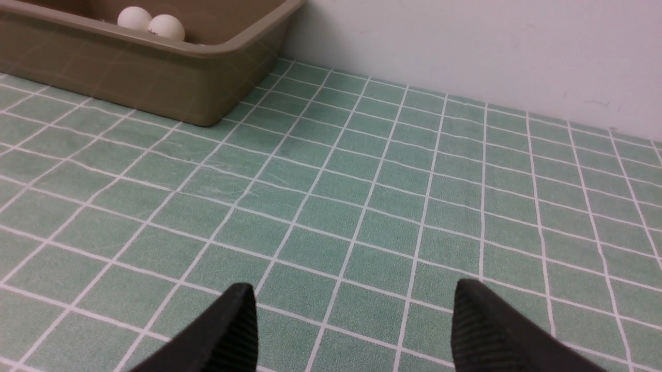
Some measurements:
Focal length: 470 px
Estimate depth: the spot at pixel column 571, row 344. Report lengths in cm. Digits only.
30.1
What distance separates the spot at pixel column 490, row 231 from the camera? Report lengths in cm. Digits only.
37.9
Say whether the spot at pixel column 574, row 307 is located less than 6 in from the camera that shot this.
no
